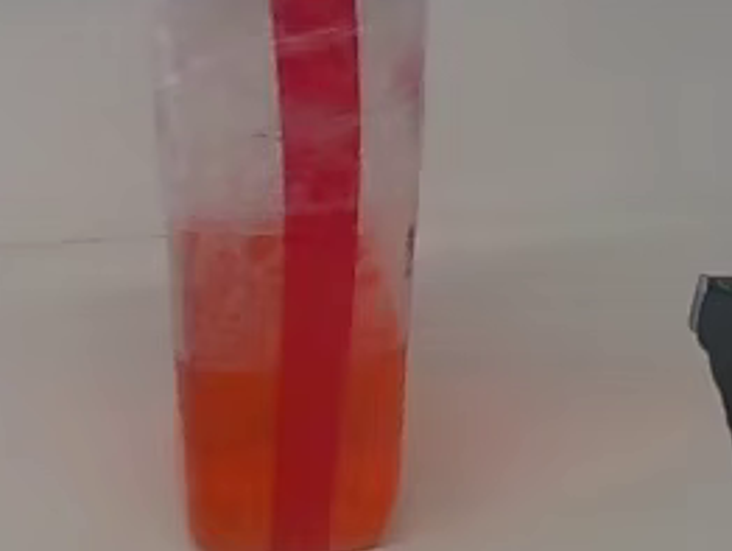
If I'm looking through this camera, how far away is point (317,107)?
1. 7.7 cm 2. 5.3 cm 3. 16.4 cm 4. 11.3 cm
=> 3.
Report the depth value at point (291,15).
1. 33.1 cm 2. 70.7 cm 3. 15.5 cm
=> 3.
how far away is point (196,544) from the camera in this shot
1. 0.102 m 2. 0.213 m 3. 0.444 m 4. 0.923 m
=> 2.
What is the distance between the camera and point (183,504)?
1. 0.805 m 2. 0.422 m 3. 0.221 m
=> 3.
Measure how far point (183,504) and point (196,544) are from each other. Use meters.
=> 0.011 m
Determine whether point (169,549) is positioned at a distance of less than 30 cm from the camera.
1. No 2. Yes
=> 2.
